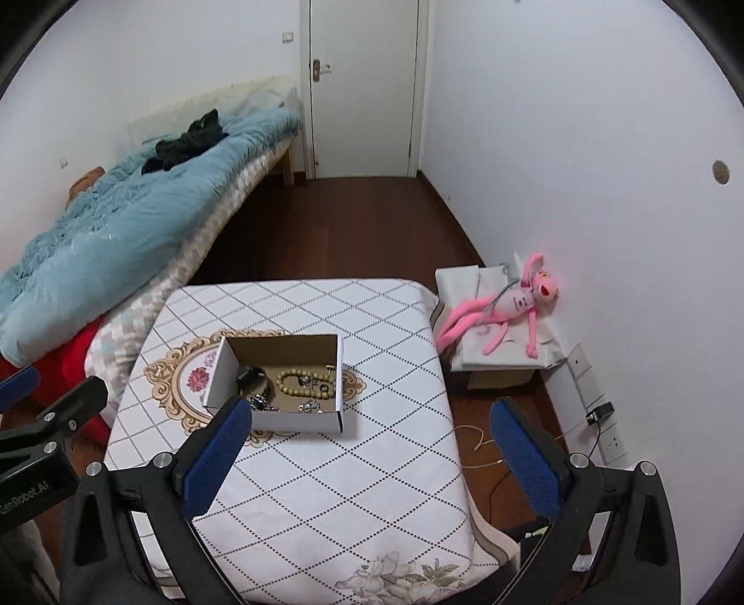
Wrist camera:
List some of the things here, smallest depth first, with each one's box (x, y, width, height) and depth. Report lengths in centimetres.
- silver jewelry: [248, 395, 32, 17]; 36.9 cm
- beaded bracelet: [277, 369, 58, 31]; 40.1 cm
- white cardboard box: [204, 334, 139, 99]; 41.1 cm
- black power adapter: [585, 402, 29, 24]; 47.9 cm
- pink panther plush toy: [436, 252, 123, 107]; 72.2 cm
- black clothing: [141, 109, 87, 66]; 116.6 cm

